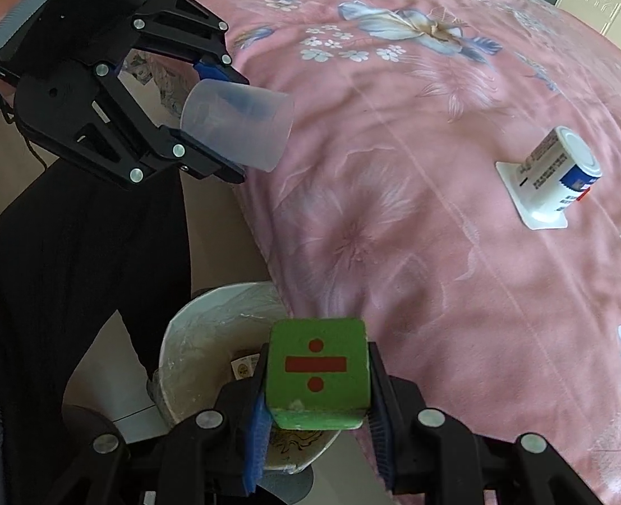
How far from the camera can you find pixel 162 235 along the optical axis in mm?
420

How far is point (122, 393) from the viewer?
61.5 centimetres

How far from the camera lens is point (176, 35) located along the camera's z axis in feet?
0.53

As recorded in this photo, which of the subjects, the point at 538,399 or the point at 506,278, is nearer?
the point at 538,399

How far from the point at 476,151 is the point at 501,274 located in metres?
0.11

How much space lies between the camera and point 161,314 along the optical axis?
48.0cm

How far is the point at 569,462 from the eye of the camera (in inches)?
5.20

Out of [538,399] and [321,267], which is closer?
[538,399]

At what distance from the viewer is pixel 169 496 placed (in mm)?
48

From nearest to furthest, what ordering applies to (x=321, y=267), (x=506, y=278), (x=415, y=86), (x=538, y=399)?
(x=538, y=399) < (x=506, y=278) < (x=321, y=267) < (x=415, y=86)

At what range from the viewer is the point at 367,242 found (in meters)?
0.23

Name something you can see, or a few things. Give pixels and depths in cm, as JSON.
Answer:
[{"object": "red division sign", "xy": [318, 372], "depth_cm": 9.1}, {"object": "white trash bin", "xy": [198, 336], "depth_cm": 47.7}]

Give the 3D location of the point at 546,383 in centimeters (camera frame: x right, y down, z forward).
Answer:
(13.9, 7.5, 15.6)

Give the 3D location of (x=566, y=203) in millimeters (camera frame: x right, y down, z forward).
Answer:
(188, -39, 202)

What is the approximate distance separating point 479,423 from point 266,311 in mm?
369

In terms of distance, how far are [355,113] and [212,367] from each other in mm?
473

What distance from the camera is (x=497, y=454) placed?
0.209 feet

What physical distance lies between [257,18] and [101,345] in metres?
0.72
